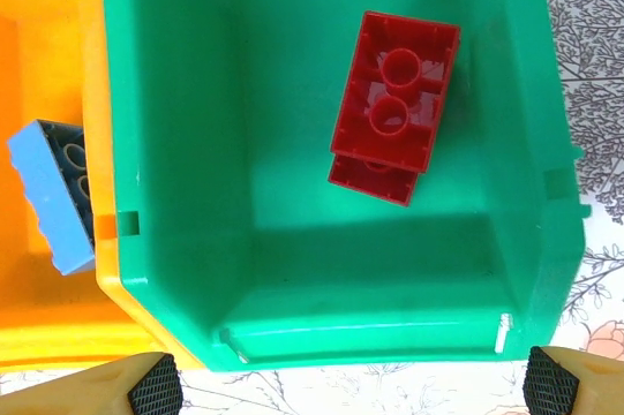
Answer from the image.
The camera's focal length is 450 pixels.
If you subtract the horizontal image position of the blue brick at (x=49, y=194) from that of the upturned red brick at (x=391, y=96), measured from the left edge, is the result positive? Answer: Yes.
Someone behind the camera has a finger on the upturned red brick at (x=391, y=96). Should I tell them to slide it left or right to reach the blue brick at (x=49, y=194)? Answer: Left.
If y increases upward from the bottom of the image, is the y of the blue brick at (x=49, y=194) minus the y of the upturned red brick at (x=391, y=96) negative or positive? Answer: Negative.
With a gradient filter shading the upper part of the frame, which of the blue brick at (x=49, y=194) or the upturned red brick at (x=391, y=96) receives heavier shading? Answer: The upturned red brick.
